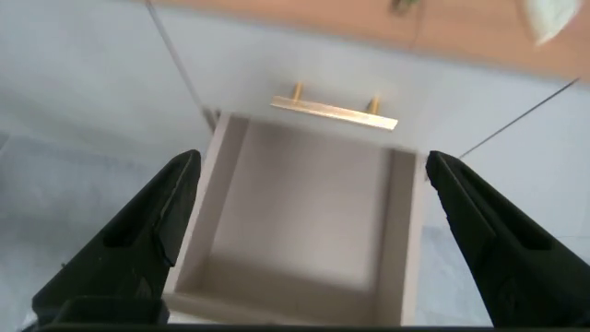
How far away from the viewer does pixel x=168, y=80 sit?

Around 42.2 cm.

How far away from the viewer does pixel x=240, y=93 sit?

Around 42.0 cm.

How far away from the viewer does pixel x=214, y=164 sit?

Around 48.0 cm.

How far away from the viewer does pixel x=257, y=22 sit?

Around 28.3 cm.

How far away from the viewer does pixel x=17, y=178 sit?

Around 103.7 cm.

